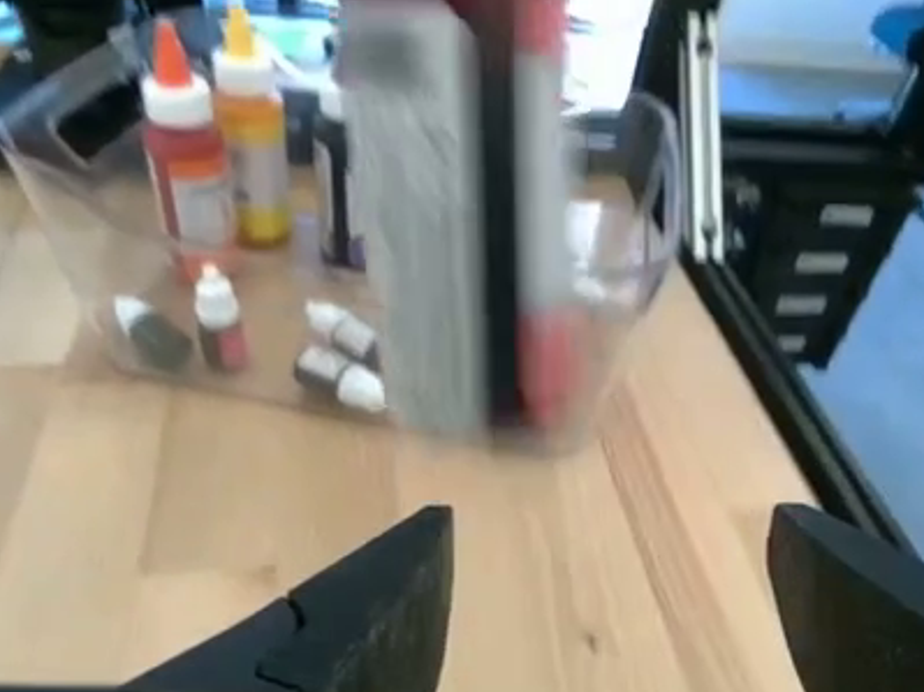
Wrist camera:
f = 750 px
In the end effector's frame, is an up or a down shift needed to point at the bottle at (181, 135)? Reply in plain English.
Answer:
In the gripper's frame, the vertical direction toward the bottle at (181, 135) is up.
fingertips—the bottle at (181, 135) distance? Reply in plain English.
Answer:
Straight-line range from the fingertips to the bottle at (181, 135): 31.8cm.
